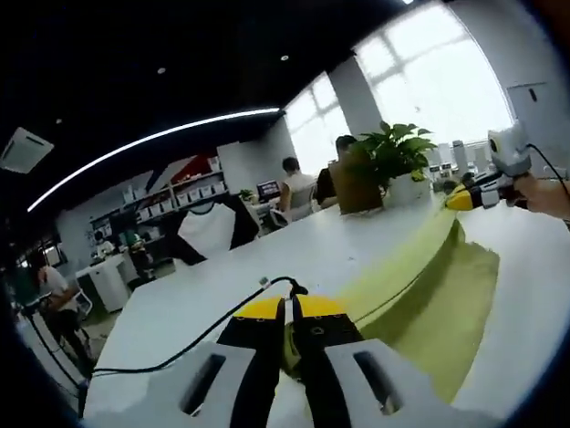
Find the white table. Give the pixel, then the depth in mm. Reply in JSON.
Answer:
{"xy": [212, 297], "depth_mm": 453}

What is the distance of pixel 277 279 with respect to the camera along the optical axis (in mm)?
343

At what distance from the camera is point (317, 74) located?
2693 mm

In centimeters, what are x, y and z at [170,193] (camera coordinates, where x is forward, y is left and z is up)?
(424.7, 293.3, 49.8)

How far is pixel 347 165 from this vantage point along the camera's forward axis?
0.828 metres

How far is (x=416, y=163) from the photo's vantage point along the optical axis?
0.653 meters

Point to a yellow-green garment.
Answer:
(430,297)

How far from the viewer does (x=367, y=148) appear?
72.2 cm

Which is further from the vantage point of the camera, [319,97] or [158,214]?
[158,214]

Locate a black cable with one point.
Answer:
(198, 340)

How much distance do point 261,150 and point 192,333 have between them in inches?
218.93

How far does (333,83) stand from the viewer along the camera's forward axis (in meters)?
2.532

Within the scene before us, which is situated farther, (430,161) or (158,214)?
(158,214)

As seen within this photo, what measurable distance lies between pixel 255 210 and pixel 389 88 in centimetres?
259.4

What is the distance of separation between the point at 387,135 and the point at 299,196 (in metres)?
1.749

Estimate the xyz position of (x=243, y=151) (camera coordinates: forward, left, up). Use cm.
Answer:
(519.7, 118.1, 179.2)

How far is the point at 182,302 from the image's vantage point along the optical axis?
0.453 m

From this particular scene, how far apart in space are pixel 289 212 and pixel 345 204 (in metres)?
1.588

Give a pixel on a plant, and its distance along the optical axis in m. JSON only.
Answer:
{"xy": [394, 162], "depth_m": 0.671}

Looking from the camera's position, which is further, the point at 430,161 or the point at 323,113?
the point at 323,113

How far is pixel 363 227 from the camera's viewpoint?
2.070 ft
